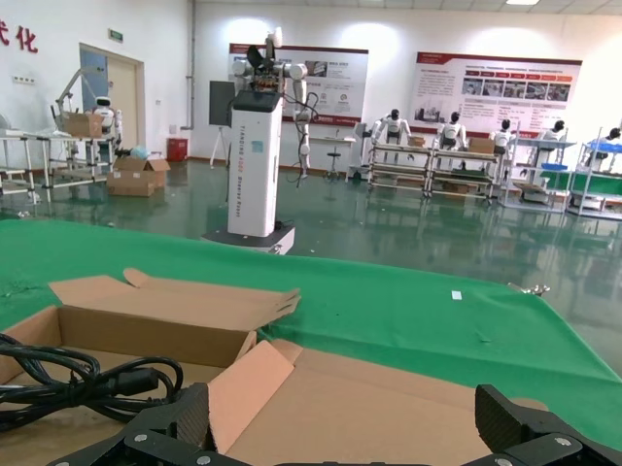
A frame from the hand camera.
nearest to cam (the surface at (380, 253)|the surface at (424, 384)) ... The surface at (424, 384)
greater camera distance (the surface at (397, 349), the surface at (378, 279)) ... The surface at (378, 279)
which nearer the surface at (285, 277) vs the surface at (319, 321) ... The surface at (319, 321)
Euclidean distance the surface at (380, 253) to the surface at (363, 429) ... 3.052 m
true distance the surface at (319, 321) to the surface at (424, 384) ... 0.188 m
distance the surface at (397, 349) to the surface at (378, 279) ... 0.243 m
